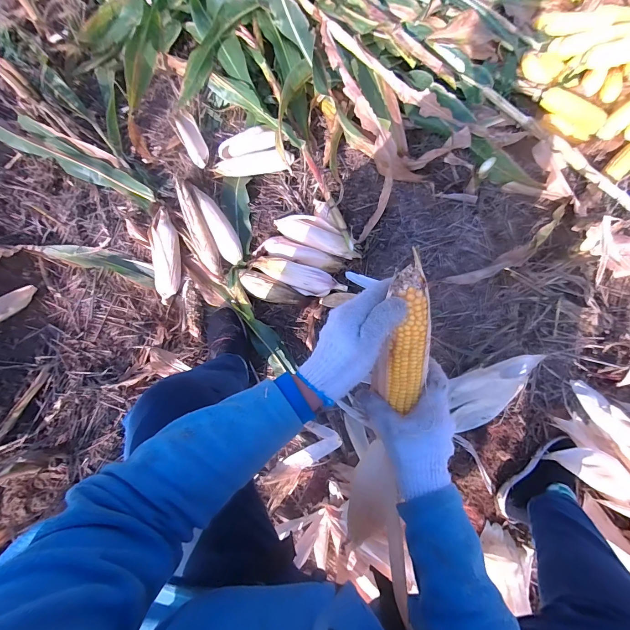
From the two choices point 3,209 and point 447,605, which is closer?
point 447,605

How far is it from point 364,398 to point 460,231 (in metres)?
0.75

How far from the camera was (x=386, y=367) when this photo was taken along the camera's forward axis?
13.91 inches

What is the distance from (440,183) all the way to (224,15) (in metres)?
0.81

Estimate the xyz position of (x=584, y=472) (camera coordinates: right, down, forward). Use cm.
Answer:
(56.1, 32.9, 66.9)

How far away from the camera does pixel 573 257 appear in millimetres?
816

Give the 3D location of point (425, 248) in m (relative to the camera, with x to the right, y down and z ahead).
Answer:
(0.308, -0.185, 0.896)

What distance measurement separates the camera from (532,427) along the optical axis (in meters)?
0.76

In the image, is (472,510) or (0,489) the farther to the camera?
(0,489)

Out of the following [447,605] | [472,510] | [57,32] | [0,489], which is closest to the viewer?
[447,605]

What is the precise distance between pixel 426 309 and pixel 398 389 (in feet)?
0.32

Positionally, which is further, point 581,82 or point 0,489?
point 581,82

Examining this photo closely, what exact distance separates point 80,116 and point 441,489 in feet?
4.36

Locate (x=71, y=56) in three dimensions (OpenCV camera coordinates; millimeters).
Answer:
(-822, -873, 1084)

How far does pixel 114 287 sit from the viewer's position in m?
0.90

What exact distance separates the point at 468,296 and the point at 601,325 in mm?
348

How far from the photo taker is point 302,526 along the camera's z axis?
0.72 m

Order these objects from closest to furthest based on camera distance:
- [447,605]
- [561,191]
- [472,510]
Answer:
[447,605] < [472,510] < [561,191]

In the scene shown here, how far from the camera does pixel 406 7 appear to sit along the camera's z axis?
987 mm

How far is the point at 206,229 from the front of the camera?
0.85 meters

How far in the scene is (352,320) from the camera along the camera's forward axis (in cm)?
32.1

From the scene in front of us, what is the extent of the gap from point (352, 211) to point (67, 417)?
3.085ft

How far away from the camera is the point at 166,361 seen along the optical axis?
2.618 feet
